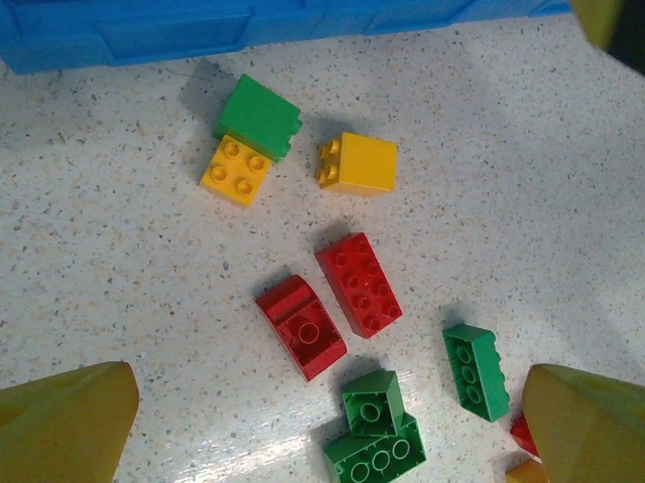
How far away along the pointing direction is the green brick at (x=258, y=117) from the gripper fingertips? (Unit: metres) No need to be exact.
0.16 m
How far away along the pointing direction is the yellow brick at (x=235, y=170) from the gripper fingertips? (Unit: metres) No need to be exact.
0.15 m
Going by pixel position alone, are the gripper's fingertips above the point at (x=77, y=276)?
no
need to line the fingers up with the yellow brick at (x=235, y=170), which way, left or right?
left
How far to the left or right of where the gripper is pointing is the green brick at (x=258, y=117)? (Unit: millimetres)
left by 40 mm
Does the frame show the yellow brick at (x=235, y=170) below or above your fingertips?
above
